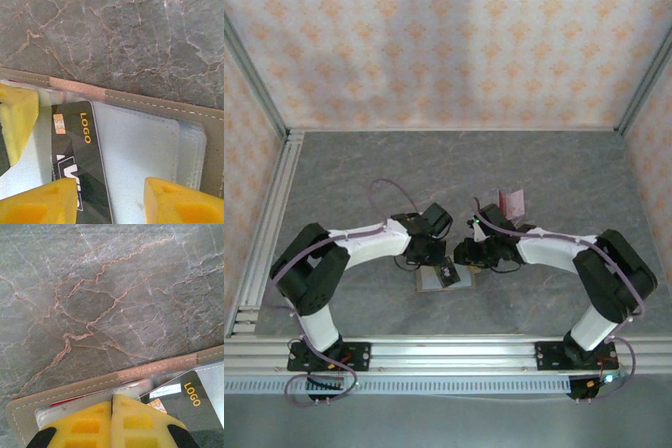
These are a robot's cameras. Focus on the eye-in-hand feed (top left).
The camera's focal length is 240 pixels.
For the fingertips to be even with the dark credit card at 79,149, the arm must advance 3 cm.
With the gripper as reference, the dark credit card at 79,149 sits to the left.
